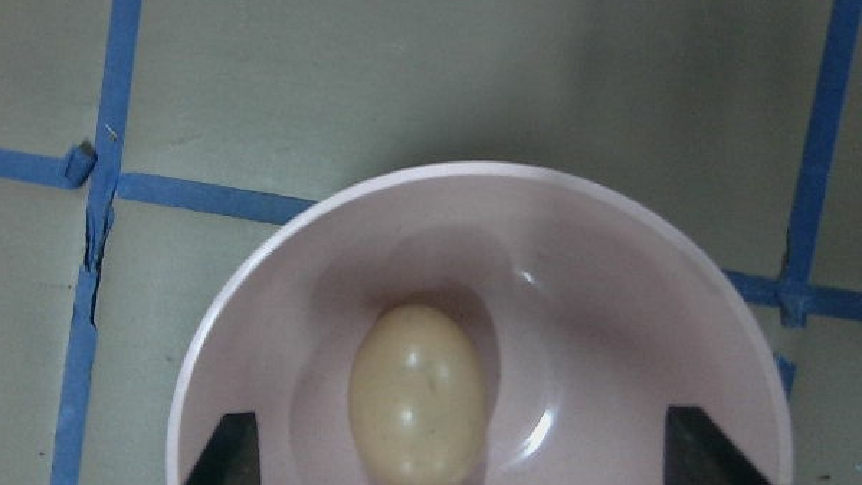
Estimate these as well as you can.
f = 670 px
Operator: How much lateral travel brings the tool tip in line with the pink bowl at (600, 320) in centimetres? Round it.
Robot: 5 cm to the right
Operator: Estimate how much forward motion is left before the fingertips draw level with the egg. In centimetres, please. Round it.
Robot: 3 cm
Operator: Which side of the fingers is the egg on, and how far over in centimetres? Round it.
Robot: 1 cm to the left
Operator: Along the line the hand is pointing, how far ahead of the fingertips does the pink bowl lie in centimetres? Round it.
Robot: 5 cm
